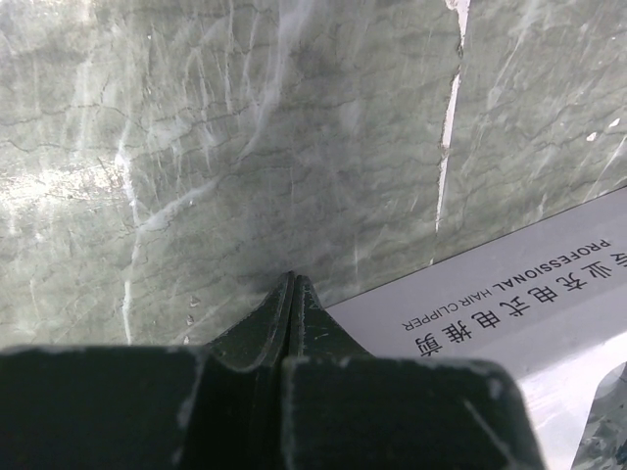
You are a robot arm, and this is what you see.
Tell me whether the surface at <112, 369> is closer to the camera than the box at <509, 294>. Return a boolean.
true
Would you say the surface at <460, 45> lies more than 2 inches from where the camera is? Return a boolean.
true
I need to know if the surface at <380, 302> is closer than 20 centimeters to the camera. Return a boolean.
true
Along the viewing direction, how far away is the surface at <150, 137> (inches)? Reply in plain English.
Along the camera's viewing axis, the surface at <150, 137> is 4.3 inches out.
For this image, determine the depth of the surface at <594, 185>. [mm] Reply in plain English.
The surface at <594, 185> is at a depth of 173 millimeters.
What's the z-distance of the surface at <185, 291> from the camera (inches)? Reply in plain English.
From the viewpoint of this photo, the surface at <185, 291> is 5.6 inches away.
